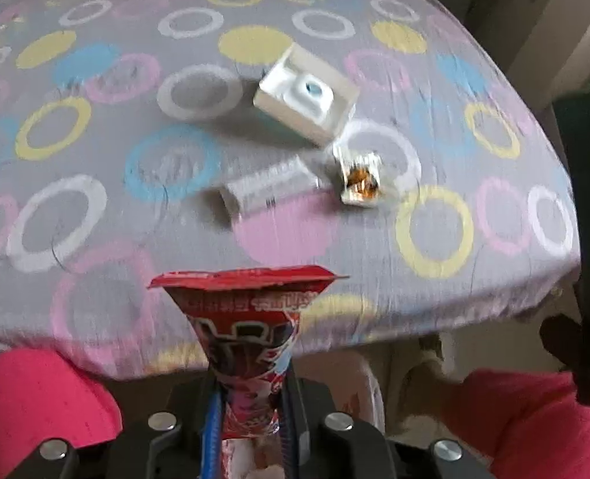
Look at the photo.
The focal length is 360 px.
Distance of the white open box at (304, 97) relative to the spot at (145, 36) in cm?
About 30.1 cm, straight-line.
Range to the grey flat carton at (269, 189) in cm?
Roughly 32.2 cm from the viewpoint.
Quick one: the red snack wrapper at (249, 328) nearer the lens than the spot at (17, 192)? Return a boolean.
true
Please give distance of the red snack wrapper at (249, 328) from the grey flat carton at (269, 189). [cm]
Estimated: 25.4 cm.
Say the depth of the white open box at (304, 97). [cm]
Around 35.8 cm.
Roughly how far is the spot at (156, 471) from the small torn packet at (362, 180) in the actual scene in cm?
32.2 cm or so.
Looking at this photo, what's the depth of the small torn packet at (362, 180) in cm?
Looks like 34.8 cm.
Which is the closer of the two, the spot at (201, 317) or the spot at (502, 446)?
The spot at (201, 317) is the nearer one.
